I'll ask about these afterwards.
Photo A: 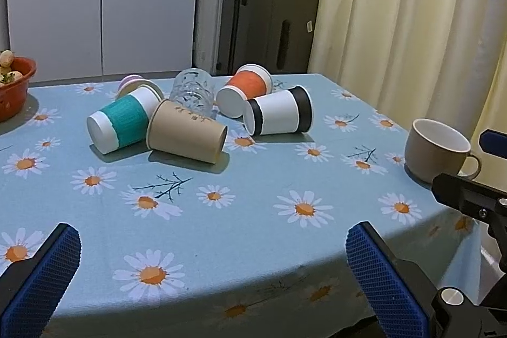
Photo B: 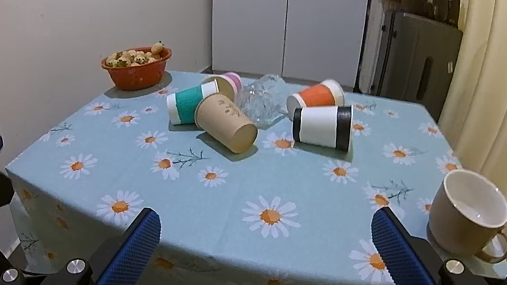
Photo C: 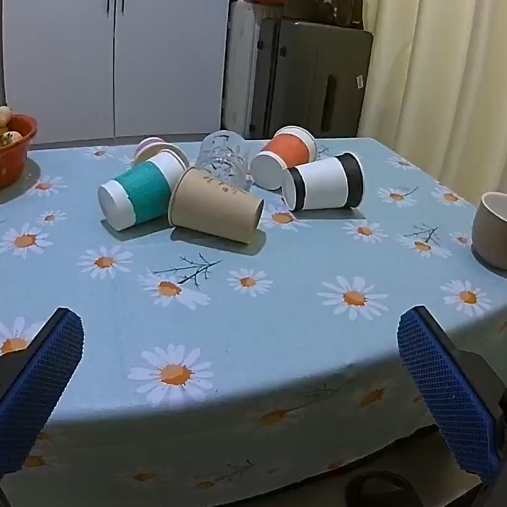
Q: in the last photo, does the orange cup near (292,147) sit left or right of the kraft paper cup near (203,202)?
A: right
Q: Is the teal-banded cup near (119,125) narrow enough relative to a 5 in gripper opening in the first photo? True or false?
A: True.
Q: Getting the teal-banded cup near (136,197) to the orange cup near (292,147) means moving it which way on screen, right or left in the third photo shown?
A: right
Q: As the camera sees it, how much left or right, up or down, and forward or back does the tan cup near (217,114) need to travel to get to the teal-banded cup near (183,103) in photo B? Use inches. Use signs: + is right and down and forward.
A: (-2.6, -1.0, 1.6)
